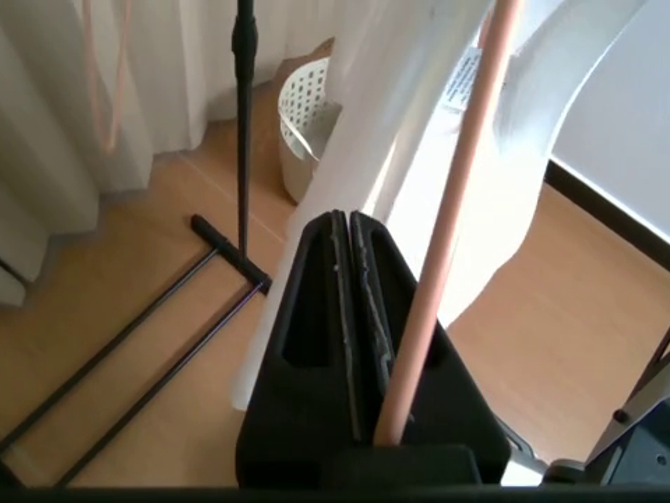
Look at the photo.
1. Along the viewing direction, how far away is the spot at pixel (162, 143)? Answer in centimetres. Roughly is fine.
133 cm.
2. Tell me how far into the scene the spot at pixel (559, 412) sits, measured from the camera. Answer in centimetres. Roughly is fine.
129 cm.
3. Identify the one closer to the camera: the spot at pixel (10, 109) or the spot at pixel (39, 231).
The spot at pixel (10, 109).
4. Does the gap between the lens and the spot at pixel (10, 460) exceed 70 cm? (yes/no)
Yes.
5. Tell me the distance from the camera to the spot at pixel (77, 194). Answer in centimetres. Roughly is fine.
110 cm.
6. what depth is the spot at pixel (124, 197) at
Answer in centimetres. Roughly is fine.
134 cm.
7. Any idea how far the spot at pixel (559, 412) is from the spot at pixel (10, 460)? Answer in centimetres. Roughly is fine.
141 cm.
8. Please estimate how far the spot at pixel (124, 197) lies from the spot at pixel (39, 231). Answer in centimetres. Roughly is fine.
27 cm.
